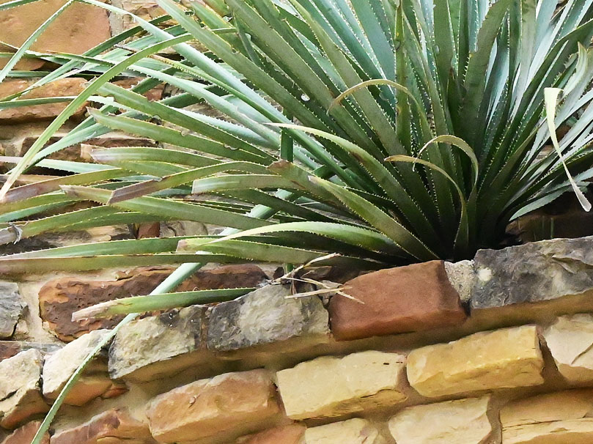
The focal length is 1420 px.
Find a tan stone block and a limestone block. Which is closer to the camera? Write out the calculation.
Tan stone block: pixel (477, 363), depth ≈ 232.2 cm
Limestone block: pixel (124, 286), depth ≈ 310.2 cm
Depths: 232.2 < 310.2
Closer: tan stone block
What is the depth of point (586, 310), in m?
2.33
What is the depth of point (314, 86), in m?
2.40
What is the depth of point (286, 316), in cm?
245.5
